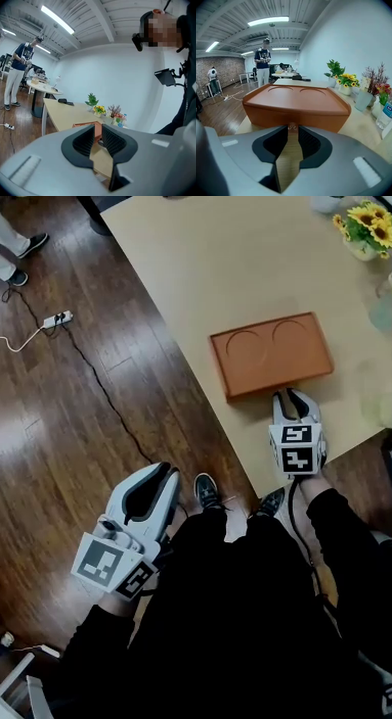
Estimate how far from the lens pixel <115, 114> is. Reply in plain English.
The distance from the camera to pixel <115, 114> comes out to 0.7m.
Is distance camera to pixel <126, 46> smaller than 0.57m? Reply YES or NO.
NO
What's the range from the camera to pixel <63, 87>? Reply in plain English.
The z-distance from the camera to pixel <63, 87> is 2.6m.
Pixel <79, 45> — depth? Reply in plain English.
The camera is separated from pixel <79, 45> by 2.2m.
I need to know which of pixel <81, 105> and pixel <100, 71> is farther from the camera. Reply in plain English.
Of pixel <81, 105> and pixel <100, 71>, the one with the larger depth is pixel <100, 71>.
